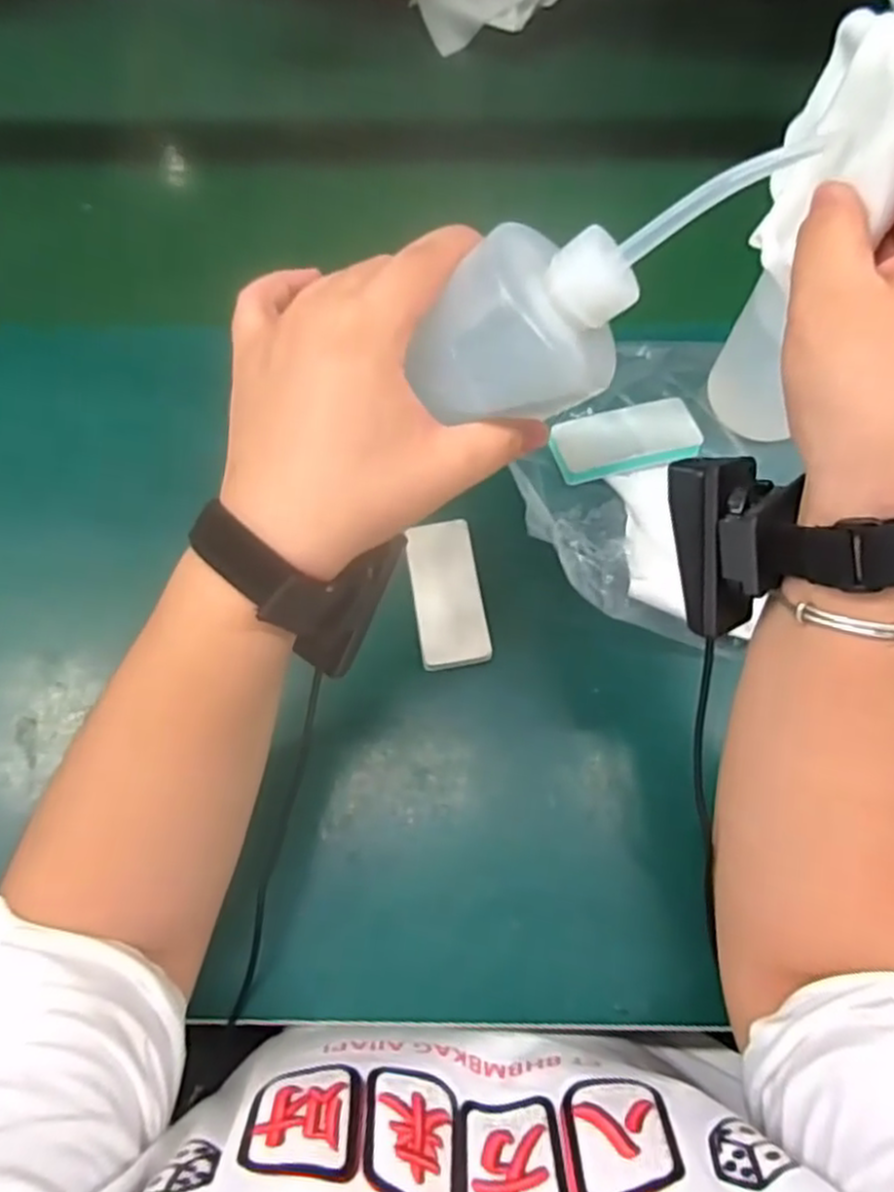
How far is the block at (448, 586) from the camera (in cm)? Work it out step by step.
Edge pixels: (433, 522), (460, 667)
True span ≈ 8.9 cm
Apparent span = √((460 - 433)² + (667 - 522)²) = 147 px
Focal length ≈ 740 px
Distance from the camera = focal length × true span / apparent span = 740 × 8.9 / 147 = 44.8 cm
